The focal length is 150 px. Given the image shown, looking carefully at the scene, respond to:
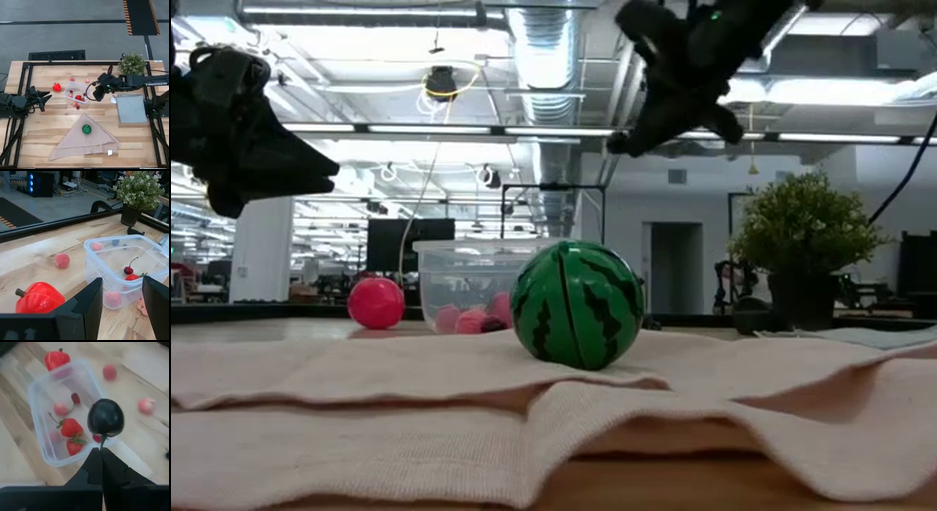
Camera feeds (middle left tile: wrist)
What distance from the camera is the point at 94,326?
7.6 cm

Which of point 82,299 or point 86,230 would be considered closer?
point 82,299

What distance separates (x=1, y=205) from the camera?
8.608 ft

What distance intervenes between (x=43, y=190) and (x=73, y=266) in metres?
3.44

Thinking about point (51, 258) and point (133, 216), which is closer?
point (51, 258)

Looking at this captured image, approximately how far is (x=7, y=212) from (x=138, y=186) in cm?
239.0

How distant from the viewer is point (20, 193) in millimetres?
3297

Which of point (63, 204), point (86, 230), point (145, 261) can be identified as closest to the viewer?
point (145, 261)

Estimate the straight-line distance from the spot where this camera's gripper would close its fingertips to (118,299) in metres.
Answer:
0.14

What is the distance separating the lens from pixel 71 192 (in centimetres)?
401.7

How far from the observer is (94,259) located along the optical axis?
236 mm

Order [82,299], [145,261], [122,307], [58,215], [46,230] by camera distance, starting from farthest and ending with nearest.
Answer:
[58,215] → [46,230] → [145,261] → [122,307] → [82,299]

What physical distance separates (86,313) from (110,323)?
199 mm

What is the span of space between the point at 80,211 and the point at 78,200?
29.68 inches

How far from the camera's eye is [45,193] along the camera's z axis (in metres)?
3.42

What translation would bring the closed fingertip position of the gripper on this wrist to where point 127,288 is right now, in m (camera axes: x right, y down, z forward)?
(0.033, 0.026, 0.099)

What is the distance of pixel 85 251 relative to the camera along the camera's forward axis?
0.40 meters

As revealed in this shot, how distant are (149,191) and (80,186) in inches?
185.45

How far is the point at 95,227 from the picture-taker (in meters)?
0.54

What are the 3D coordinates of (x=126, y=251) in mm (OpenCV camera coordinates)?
(98, -9, 343)

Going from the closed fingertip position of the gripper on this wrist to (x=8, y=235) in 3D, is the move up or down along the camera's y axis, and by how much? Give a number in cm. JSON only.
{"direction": "up", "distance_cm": 6.5}

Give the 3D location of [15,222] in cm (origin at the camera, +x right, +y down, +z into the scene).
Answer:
(-93.0, -45.4, 225.3)

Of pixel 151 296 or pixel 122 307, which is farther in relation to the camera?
pixel 122 307

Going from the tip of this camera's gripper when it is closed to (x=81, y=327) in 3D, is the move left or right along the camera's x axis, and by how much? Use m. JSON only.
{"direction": "left", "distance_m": 0.028}

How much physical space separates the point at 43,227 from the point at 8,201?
2791 mm

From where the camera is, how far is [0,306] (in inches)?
9.28

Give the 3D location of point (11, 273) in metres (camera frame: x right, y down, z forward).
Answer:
(-0.128, 0.032, 0.293)
